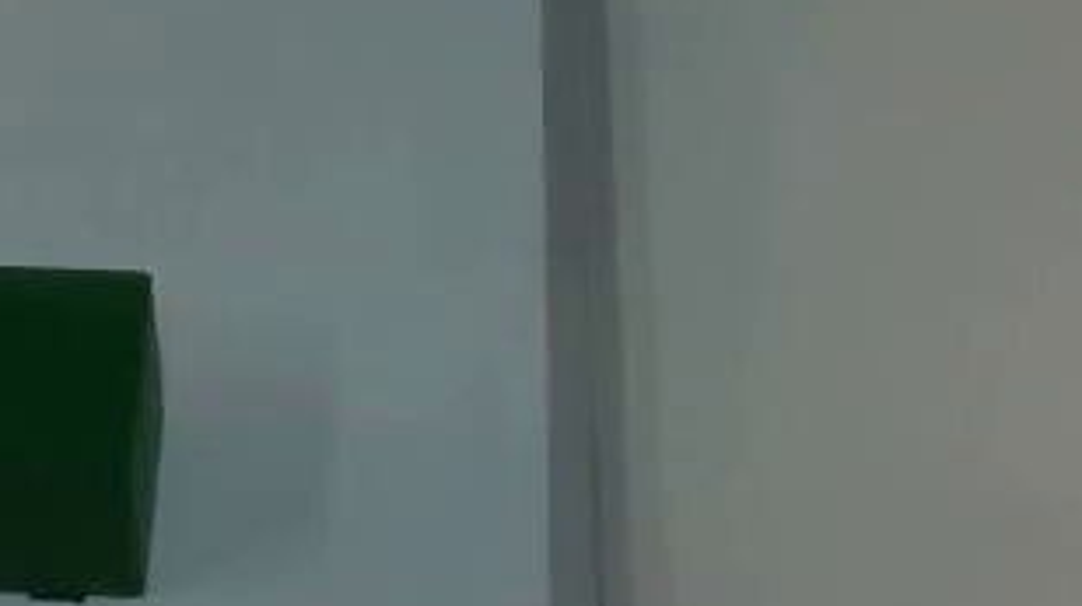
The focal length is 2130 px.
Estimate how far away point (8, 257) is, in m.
0.501
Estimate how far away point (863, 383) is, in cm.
47.1
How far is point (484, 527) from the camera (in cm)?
44.7
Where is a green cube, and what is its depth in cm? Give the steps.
Pixel: (22, 429)
Opposite edges: (10, 592), (25, 266)
Apparent span = √((25 − 10)² + (592 − 266)²) = 326 px
Real span ≈ 6.6 cm
Depth = focal length × real span ÷ apparent span = 2130 × 6.6 ÷ 326 = 43.1 cm
